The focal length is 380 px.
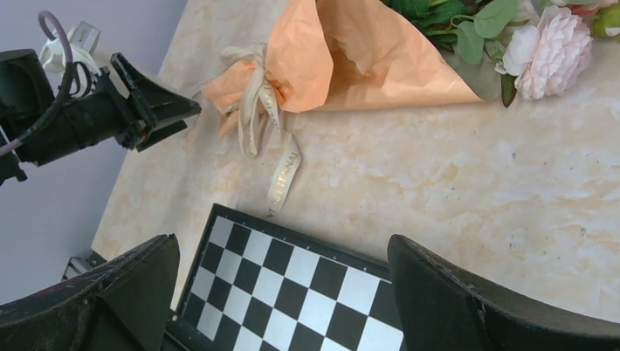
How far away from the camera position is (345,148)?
0.466m

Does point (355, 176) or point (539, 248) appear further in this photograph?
point (355, 176)

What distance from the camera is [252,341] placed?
406 mm

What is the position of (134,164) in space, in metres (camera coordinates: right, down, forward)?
(-0.361, -0.022, 0.759)

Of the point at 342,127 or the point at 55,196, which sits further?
the point at 55,196

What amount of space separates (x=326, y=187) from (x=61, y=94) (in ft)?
1.025

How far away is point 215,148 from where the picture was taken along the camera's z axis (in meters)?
0.616

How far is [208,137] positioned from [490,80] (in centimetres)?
43.9

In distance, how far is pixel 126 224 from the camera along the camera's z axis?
2.321 ft

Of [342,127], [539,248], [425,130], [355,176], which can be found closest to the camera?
[539,248]

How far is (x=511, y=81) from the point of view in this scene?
343 millimetres

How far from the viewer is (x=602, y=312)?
283mm

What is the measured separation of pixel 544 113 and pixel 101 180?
82.6 centimetres

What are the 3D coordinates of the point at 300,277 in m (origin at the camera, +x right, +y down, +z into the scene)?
(-0.010, 0.108, 0.397)

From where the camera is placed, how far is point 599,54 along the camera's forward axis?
34.2 cm

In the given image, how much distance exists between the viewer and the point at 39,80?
374mm

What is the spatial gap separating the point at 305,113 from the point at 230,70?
0.154m

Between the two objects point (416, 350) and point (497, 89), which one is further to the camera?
point (497, 89)

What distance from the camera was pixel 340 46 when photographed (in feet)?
1.422

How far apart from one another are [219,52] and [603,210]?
61.6 cm

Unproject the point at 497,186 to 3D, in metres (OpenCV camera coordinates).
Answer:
(0.171, 0.010, 0.354)

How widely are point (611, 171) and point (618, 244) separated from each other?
0.192 ft

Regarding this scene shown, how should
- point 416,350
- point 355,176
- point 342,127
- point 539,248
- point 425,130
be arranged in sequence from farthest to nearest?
point 342,127
point 355,176
point 425,130
point 539,248
point 416,350
